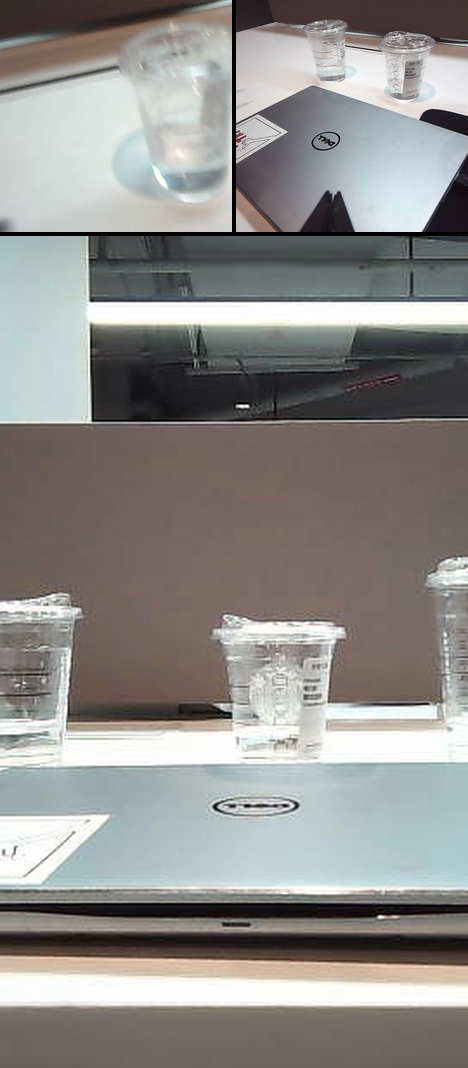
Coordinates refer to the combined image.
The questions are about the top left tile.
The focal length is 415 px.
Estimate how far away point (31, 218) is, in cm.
34.4
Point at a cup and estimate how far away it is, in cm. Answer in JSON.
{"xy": [183, 109], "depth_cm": 29.9}
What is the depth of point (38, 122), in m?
0.46
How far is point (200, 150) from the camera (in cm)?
32.1
